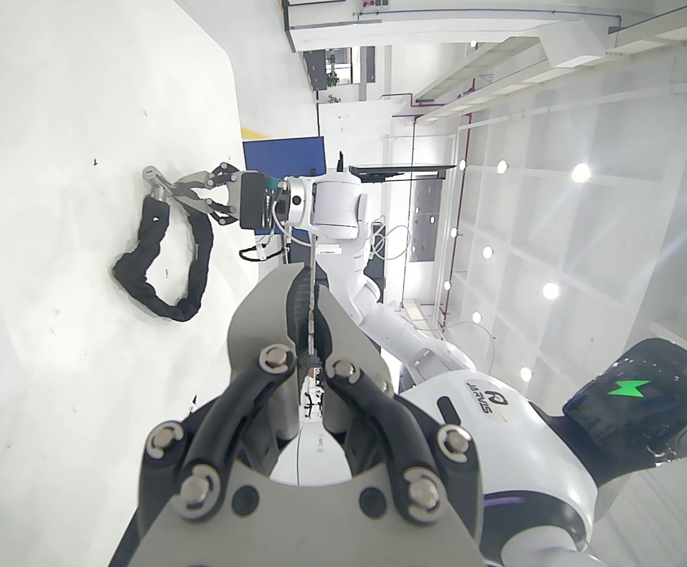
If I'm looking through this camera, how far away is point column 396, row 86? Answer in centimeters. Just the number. 661.9
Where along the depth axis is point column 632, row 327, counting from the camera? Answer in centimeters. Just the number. 367.6
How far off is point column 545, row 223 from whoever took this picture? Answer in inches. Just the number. 188.7
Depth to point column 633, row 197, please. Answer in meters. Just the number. 3.669
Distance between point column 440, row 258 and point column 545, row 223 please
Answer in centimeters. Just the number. 253.3
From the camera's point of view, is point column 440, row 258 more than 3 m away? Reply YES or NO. YES.
